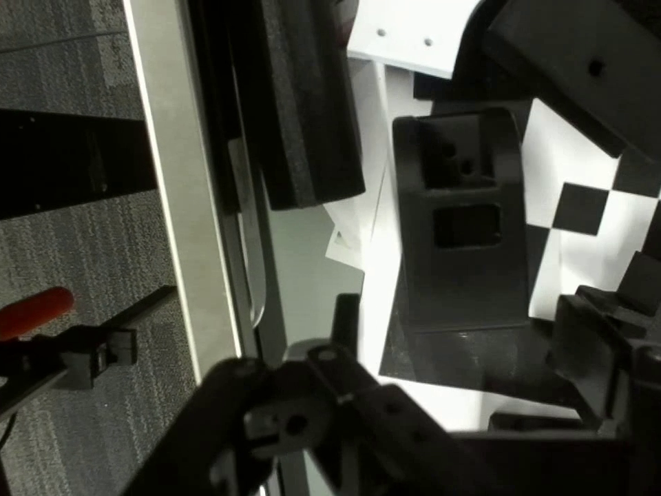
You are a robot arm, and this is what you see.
Operator: Give me the direct distance from the long black block located at (x=310, y=104) to the spot at pixel (x=303, y=286).
Robot: about 3.5 inches
Operator: Tell me how far into the scene the checkered sheet located at (x=619, y=227) sits, measured from the camera.
Robot: about 8.5 inches
Operator: Is the long black block located at (x=310, y=104) in excess of 10 inches from the lens?
Robot: no
Operator: Which is nearer to us in this shot, the spot at pixel (x=639, y=78) or the spot at pixel (x=51, y=214)?
Robot: the spot at pixel (x=639, y=78)
Operator: Which is further into the scene, the spot at pixel (x=190, y=167) or the spot at pixel (x=303, y=286)?
Robot: the spot at pixel (x=303, y=286)
Operator: In this picture, how far from the camera is the spot at pixel (x=140, y=128)?
Robot: about 23.2 inches
